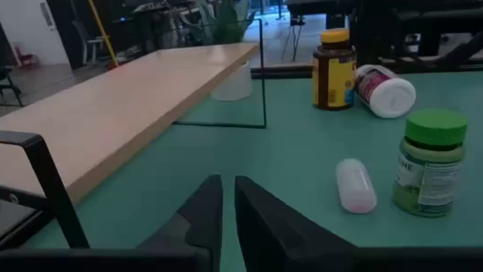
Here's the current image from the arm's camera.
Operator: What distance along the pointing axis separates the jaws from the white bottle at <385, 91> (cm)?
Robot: 35
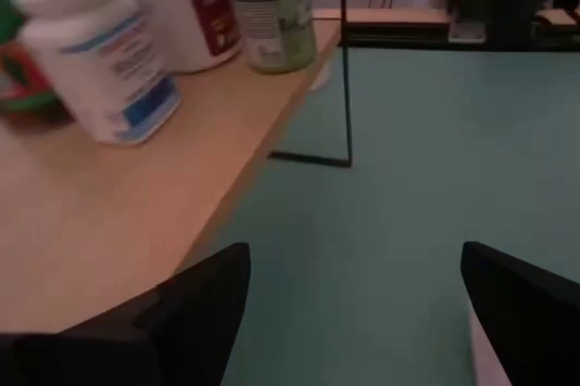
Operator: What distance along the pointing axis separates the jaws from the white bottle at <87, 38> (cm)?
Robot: 8
